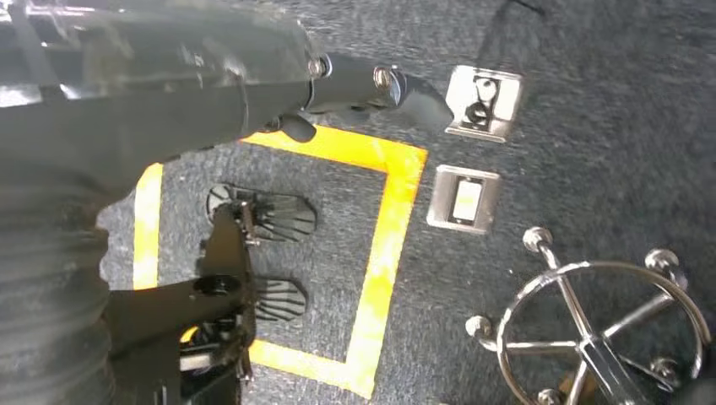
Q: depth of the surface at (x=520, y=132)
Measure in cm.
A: The camera is 63.9 centimetres from the surface at (x=520, y=132).
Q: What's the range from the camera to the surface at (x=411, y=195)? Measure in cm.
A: The depth is 69.7 centimetres.
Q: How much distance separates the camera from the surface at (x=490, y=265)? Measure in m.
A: It's about 0.699 metres away.
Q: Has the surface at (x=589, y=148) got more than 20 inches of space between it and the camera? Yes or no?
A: Yes.
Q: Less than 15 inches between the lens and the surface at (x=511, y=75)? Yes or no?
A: No.
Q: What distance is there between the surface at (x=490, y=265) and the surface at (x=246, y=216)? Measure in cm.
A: My estimate is 48.0 centimetres.
